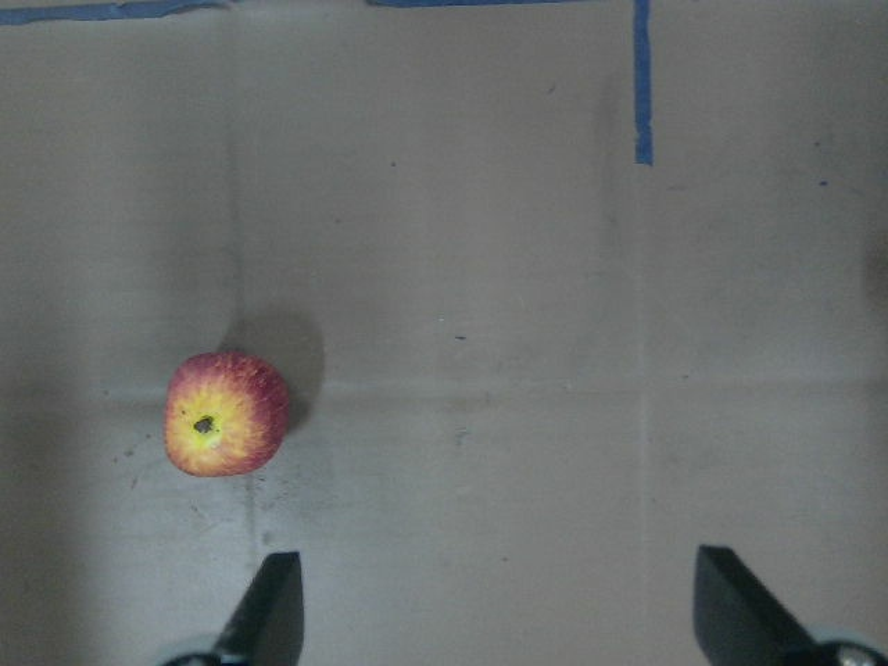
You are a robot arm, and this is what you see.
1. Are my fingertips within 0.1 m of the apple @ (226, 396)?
No.
